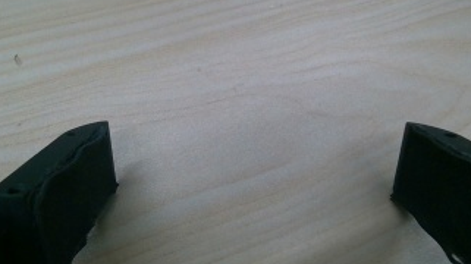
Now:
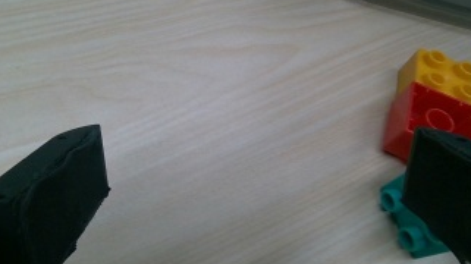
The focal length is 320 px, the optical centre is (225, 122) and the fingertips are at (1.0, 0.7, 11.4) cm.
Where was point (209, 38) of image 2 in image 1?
[440, 27]
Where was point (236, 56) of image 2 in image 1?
out of view
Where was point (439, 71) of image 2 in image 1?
out of view
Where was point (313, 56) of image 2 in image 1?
out of view
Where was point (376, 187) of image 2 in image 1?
out of view
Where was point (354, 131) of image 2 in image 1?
out of view
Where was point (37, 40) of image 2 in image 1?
[215, 32]
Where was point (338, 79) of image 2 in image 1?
out of view
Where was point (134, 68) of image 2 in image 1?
[350, 70]
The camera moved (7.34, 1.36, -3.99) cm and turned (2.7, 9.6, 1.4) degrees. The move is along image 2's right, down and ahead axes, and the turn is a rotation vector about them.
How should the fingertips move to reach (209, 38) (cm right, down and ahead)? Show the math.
In image 1: (440, 27)
Lens distortion: small
Without the rotation = (440, 27) rotated by (-2.7, -9.6, -1.4) degrees = (366, 47)
Disparity in x = 366 − 209 = 157 px
Pixels from centre = 366 − 225 = 141 px
Depth = (focal length × move right − pixels from centre × move ahead) ÷ disparity = (320 × 7.34 − 141 × (-3.99)) ÷ 157 = (2348.8 − (-562.59)) ÷ 157 = 2911.39 ÷ 157 = 18.5 cm
Right of the camera = (x − centre x) × depth ÷ focal length = (209 − 225) × 18.5 ÷ 320 = -0.9 cm
Down from the camera = (y − centre y) × depth ÷ focal length = (38 − 122) × 18.5 ÷ 320 = -4.9 cm
From the fingertips = (right, down, depth) − fingertips = (-0.9, -4.9, 18.5) − (1.0, 0.7, 11.4) = (-1.9, -5.6, 7.1) cm
If I closed now, would that point be between the fingertips? no
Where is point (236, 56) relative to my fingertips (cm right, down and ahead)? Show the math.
In image 1: out of view, so can't triangulate
Estimated depth ≈ 17.9 cm
Right of the camera = (x − centre x) × depth ÷ focal length = (236 − 225) × 17.9 ÷ 320 = 0.6 cm
Down from the camera = (y − centre y) × depth ÷ focal length = (56 − 122) × 17.9 ÷ 320 = -3.7 cm
From the fingertips = (right, down, depth) − fingertips = (0.6, -3.7, 17.9) − (1.0, 0.7, 11.4) = (-0.4, -4.4, 6.5) cm
If I closed now, would that point be between the fingertips? no
